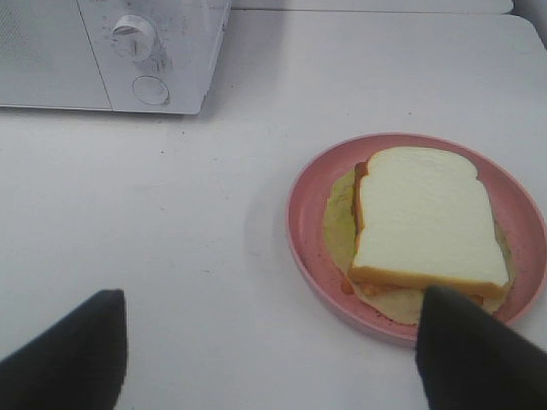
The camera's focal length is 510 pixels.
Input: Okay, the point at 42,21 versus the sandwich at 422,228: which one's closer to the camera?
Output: The sandwich at 422,228
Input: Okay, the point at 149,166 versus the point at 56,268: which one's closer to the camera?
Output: The point at 56,268
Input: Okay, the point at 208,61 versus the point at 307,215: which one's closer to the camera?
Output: The point at 307,215
